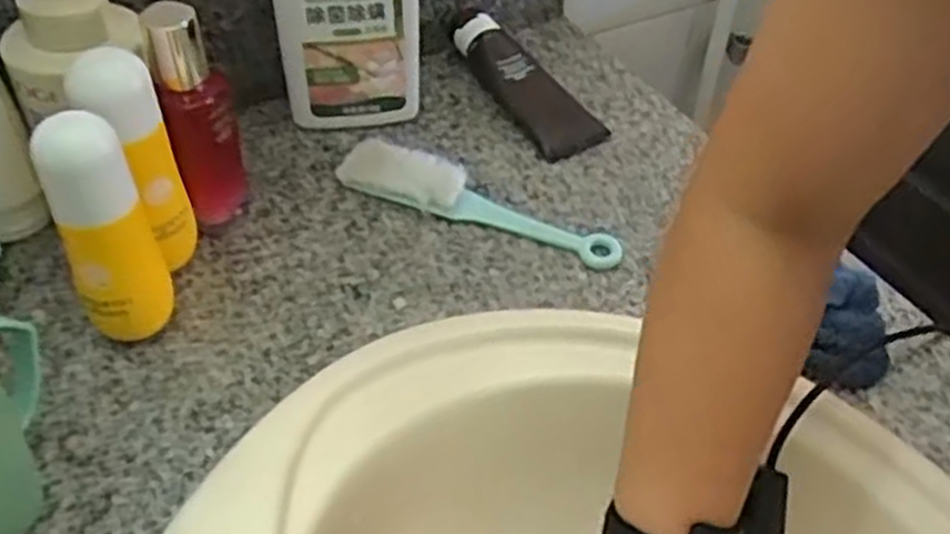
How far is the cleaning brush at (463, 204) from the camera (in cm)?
61.0
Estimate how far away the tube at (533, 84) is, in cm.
70.6
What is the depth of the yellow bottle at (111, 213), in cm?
47.6
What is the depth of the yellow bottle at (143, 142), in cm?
50.7
